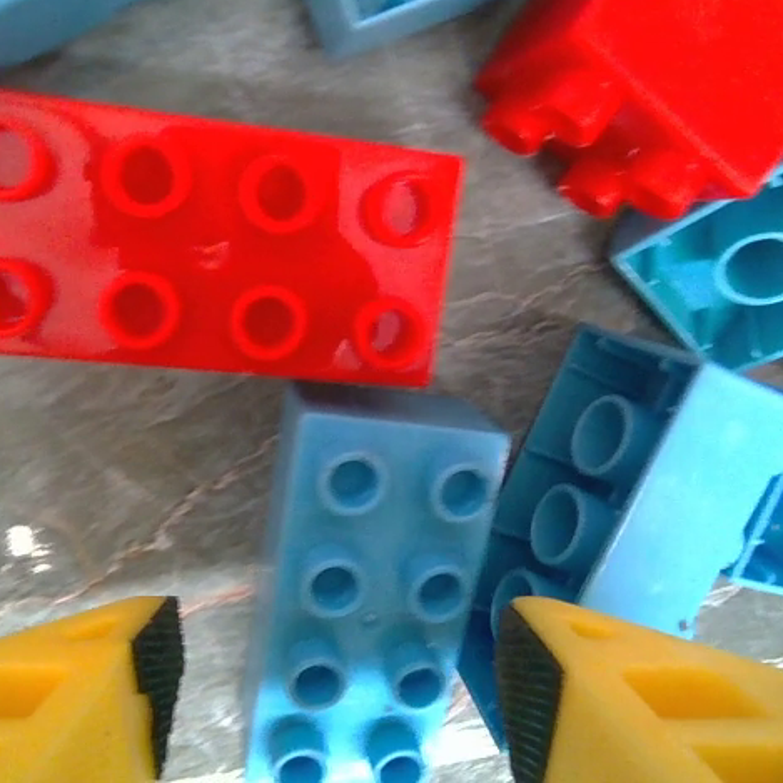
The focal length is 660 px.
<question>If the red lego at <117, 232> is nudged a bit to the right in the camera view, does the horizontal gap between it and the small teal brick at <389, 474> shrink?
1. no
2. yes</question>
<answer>2</answer>
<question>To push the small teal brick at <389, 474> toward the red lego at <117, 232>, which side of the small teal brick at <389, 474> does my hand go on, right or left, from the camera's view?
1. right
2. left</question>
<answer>1</answer>
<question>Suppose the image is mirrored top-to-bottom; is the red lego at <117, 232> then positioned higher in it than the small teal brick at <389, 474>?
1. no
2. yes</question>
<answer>1</answer>
